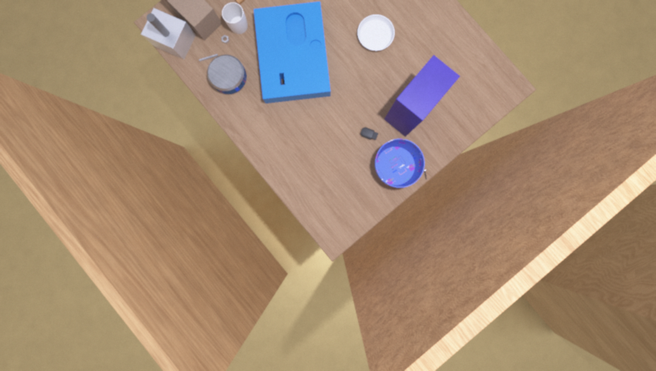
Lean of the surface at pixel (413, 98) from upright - 90 deg
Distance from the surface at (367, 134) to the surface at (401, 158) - 0.10 m
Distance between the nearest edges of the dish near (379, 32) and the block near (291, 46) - 0.08 m
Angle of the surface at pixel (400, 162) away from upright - 90 deg
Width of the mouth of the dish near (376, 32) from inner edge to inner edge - 0.08 m
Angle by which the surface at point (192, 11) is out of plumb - 90 deg
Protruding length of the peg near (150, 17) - 0.07 m
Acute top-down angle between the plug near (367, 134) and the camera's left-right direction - 21 deg
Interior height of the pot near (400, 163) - 0.06 m
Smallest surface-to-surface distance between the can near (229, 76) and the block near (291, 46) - 0.04 m
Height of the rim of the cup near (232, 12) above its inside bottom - 0.05 m
